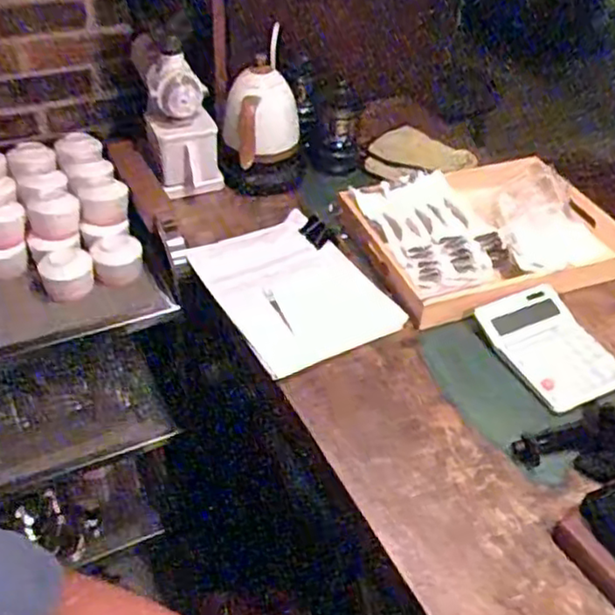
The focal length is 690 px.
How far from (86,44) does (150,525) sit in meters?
0.829

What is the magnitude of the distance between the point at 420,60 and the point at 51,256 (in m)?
0.689

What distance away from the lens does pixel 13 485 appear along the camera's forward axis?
118.2cm

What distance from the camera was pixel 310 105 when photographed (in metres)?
1.222

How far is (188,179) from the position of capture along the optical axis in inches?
50.42

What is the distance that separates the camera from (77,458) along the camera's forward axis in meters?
1.198

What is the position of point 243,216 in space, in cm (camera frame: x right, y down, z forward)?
(-11.6, -16.5, 125.1)

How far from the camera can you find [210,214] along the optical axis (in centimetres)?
124.7

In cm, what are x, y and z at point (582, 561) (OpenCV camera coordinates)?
(28.9, 26.7, 72.3)

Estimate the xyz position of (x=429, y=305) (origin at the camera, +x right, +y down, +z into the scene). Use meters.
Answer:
(0.172, -0.003, 0.972)

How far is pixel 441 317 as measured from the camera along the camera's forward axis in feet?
3.189

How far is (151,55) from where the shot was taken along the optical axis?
1.114m

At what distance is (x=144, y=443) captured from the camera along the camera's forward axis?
121.3cm

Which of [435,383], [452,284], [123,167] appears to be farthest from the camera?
[123,167]

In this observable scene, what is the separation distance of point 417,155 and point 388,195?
30.7cm

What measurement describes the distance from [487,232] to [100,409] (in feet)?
2.304

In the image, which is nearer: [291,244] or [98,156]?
[291,244]

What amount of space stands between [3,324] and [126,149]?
1.240 feet

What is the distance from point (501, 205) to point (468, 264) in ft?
0.587

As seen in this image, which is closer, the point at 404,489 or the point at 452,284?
the point at 404,489

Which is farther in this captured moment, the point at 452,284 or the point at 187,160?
the point at 187,160

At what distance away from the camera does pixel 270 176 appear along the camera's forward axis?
124.3cm

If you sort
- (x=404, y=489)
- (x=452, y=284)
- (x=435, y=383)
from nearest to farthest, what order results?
(x=404, y=489) < (x=435, y=383) < (x=452, y=284)
